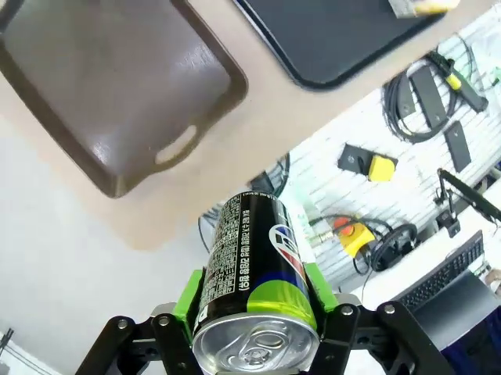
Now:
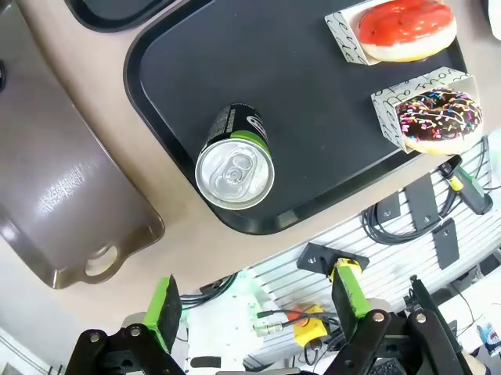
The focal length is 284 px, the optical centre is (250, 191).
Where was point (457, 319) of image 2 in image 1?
[482, 228]
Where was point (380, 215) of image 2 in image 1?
[400, 111]
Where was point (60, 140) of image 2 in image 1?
[147, 27]
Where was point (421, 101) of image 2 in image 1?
out of view
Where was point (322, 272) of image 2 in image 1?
[361, 172]
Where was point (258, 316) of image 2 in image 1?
[310, 224]
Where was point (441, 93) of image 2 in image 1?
out of view
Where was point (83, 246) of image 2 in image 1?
[156, 135]
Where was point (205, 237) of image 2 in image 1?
[277, 104]
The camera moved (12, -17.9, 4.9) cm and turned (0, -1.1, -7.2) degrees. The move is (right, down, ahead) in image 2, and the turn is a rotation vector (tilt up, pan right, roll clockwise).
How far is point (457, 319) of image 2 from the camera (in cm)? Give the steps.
Match in image 1: (482, 228)
Lens distortion: too large to triangulate
Estimated depth ≈ 64.1 cm
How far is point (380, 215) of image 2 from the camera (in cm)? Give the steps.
Match in image 1: (400, 111)
Lens distortion: too large to triangulate
Estimated depth ≈ 49.6 cm
